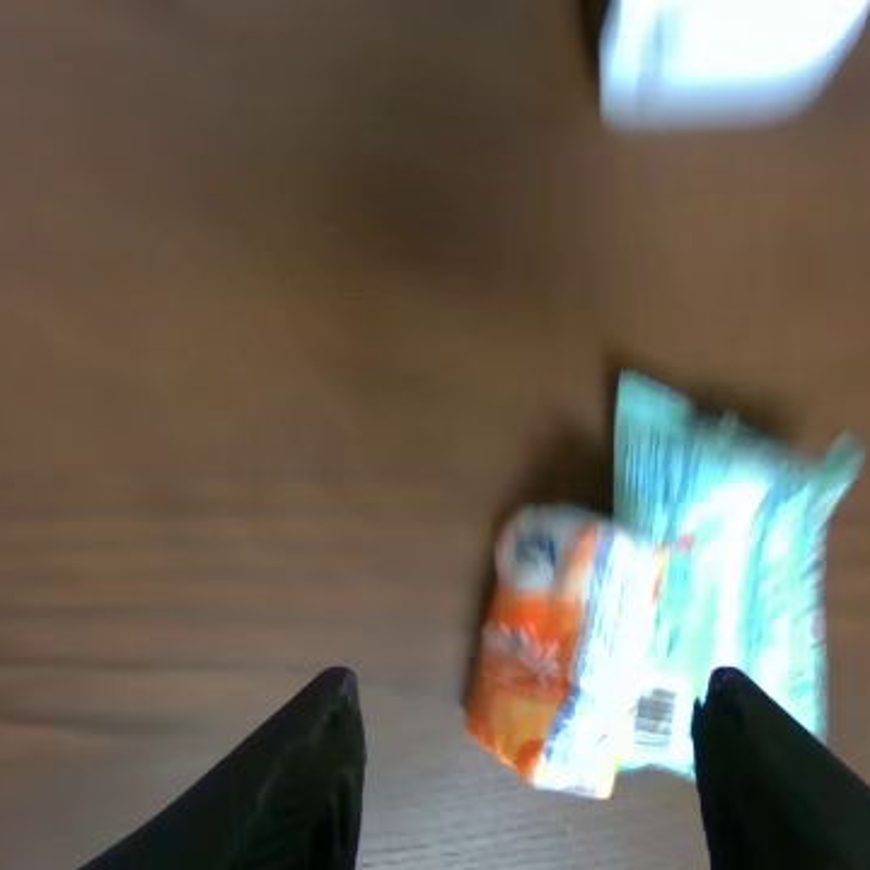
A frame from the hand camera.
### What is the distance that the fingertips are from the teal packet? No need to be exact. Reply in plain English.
The straight-line distance between the gripper tips and the teal packet is 0.15 m.

